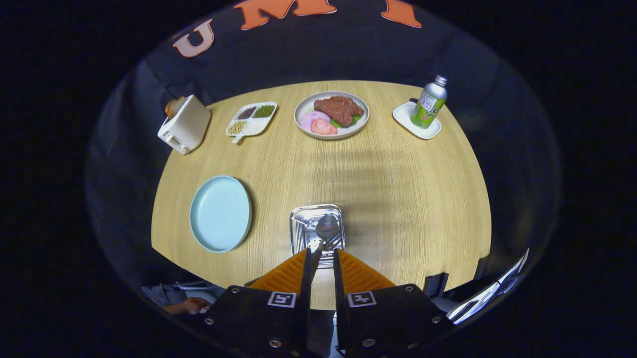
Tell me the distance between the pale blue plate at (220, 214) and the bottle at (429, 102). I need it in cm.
I get 57.4 cm.

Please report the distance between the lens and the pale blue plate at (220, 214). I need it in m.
I'd estimate 0.338 m.

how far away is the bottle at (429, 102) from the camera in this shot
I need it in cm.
Roughly 25.9 cm.

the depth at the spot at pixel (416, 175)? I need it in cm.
It's 31.6 cm away.

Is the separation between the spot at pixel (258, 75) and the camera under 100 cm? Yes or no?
yes

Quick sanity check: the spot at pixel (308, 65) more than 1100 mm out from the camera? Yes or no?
no

